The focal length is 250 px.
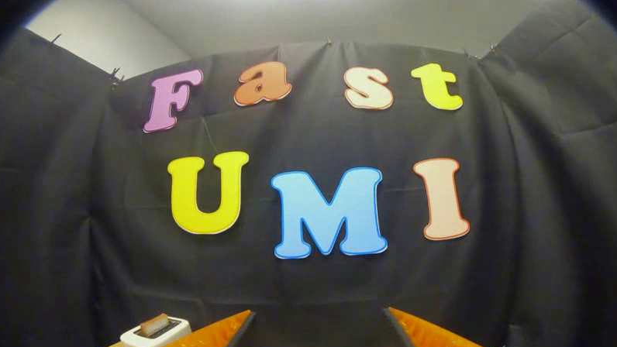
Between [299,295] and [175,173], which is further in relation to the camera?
[175,173]

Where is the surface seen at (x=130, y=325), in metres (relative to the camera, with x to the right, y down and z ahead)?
(-0.736, 0.639, 0.637)

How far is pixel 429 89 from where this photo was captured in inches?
33.17

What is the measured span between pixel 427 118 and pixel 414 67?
0.278 meters

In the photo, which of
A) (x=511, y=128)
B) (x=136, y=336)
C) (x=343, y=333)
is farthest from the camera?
(x=511, y=128)

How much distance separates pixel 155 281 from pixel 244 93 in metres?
0.828

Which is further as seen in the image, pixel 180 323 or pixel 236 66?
pixel 236 66

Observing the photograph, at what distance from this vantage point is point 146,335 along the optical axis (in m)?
0.399

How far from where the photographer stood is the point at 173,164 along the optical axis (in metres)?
0.805

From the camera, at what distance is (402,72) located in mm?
872

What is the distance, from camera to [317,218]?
733 mm

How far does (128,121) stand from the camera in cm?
86.3

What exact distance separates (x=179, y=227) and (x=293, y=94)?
64.1 cm

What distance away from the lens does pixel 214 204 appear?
30.04 inches

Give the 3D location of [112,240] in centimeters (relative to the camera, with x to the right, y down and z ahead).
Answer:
(-76.4, 24.9, 73.1)

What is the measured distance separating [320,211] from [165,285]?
613mm

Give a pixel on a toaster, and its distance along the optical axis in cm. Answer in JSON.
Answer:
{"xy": [157, 338], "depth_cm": 40.4}

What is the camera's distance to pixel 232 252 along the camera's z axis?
72.1 cm
